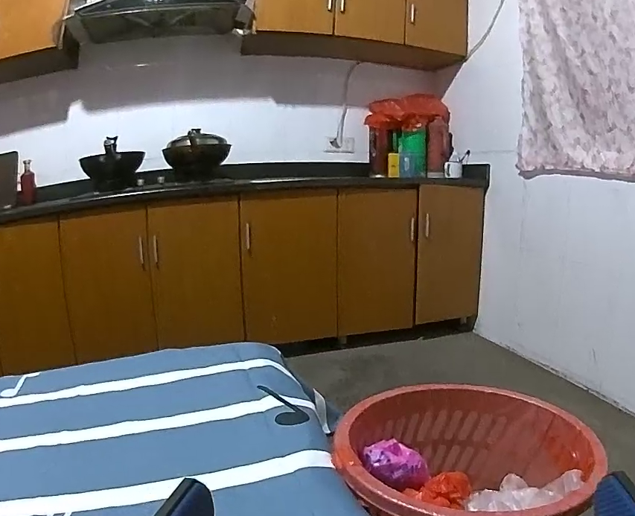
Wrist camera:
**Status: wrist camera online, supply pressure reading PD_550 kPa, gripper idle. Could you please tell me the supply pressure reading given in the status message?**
PD_550 kPa

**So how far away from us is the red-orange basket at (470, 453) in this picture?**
roughly 52 cm

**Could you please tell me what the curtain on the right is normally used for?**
Covering a window

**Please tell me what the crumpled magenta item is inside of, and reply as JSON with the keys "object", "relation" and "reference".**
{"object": "crumpled magenta item", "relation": "in", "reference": "red-orange basket"}

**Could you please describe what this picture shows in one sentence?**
A kitchen with brown cabinets and dark pans on a black countertop, with a blue and white striped surface and a red-orange basket holding crumpled plastic in the foreground.

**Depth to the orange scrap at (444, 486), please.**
roughly 42 cm

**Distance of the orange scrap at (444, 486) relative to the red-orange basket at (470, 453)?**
roughly 13 cm

